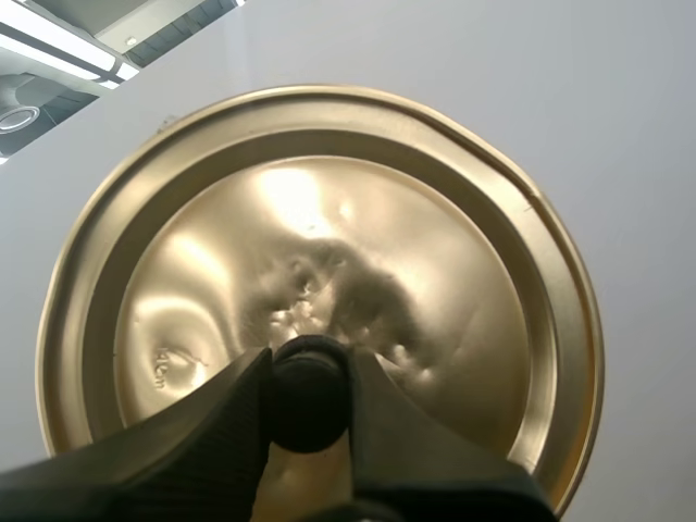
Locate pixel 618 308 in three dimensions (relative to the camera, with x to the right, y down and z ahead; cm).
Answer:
(22.3, 4.1, 35.7)

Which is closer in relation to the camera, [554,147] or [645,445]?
[554,147]

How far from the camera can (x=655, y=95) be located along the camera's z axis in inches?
12.51

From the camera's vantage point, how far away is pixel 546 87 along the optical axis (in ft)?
1.054

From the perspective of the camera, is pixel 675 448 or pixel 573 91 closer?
pixel 573 91

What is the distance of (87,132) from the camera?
0.337 meters

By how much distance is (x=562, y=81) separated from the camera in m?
0.321

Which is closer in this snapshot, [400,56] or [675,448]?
[400,56]

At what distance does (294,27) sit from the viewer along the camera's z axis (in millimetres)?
338

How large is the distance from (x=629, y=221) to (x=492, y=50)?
0.568 ft

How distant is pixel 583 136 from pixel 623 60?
64mm

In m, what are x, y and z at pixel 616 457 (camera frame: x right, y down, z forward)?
(0.246, 0.186, 0.395)

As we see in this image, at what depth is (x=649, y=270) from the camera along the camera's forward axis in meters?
0.350

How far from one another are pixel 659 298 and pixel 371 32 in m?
0.329

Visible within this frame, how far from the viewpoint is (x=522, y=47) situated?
324mm

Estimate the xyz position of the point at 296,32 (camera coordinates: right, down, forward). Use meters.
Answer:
(-0.048, -0.183, 0.337)

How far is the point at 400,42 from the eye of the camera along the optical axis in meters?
0.329

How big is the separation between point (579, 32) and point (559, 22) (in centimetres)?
1.7

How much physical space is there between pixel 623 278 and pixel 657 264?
31 mm

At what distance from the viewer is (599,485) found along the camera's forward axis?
39.9 cm
